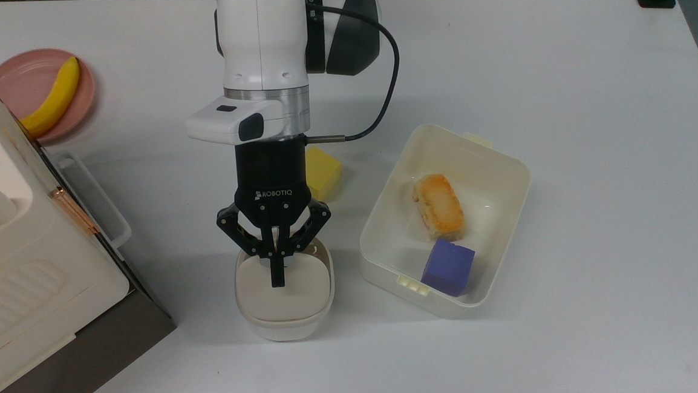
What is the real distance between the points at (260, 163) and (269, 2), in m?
0.15
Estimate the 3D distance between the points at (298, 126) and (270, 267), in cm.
17.0
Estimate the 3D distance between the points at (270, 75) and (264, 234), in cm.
17.4
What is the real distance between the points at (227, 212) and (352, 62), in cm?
21.8
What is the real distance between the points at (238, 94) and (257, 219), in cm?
14.0
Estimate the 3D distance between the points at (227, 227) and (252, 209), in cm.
3.4
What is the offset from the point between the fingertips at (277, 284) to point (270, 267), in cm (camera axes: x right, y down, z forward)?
-0.7, -2.2, -1.5
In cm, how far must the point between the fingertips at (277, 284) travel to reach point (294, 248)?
5.4
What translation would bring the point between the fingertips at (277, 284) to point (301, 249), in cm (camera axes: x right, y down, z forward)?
2.9, -4.2, -2.1
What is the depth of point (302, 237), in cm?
60.3
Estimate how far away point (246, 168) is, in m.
0.56
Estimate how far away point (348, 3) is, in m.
0.58
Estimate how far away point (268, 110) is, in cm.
51.6
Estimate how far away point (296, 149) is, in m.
0.56
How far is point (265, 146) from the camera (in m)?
0.54
